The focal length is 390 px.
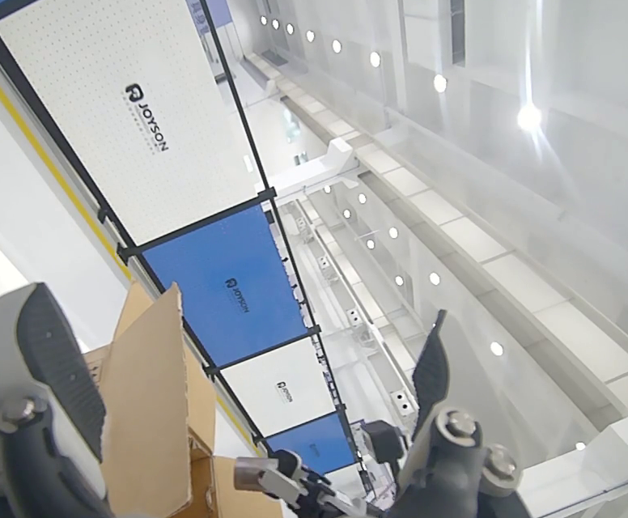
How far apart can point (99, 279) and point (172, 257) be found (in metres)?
0.696

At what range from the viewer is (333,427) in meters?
4.522

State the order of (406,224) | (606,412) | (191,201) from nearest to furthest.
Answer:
(191,201), (606,412), (406,224)

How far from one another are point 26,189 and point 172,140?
36.05 inches

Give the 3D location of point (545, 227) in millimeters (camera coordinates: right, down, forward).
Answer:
(3054, -397, 5692)

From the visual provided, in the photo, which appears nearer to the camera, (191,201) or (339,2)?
(191,201)

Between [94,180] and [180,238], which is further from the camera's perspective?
[180,238]

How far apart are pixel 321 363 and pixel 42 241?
288.7 cm

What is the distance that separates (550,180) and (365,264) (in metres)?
3.564

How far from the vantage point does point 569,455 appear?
200.34 inches

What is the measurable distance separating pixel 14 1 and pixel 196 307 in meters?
2.262

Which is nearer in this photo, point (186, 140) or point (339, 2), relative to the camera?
point (186, 140)

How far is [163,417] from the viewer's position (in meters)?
0.280

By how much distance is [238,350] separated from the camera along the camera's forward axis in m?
3.529

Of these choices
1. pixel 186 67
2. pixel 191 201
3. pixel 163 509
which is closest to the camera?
pixel 163 509

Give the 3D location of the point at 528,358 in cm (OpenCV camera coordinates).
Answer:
(294.9, 139.2, 574.6)

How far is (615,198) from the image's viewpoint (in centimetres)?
478.7

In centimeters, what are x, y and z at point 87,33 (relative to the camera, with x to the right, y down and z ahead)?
(-119.0, -121.1, 194.3)

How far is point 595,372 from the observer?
5028mm

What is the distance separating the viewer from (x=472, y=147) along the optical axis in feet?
20.873

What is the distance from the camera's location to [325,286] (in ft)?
24.648

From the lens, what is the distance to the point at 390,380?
6.805m

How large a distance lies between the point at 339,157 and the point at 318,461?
5.313 m
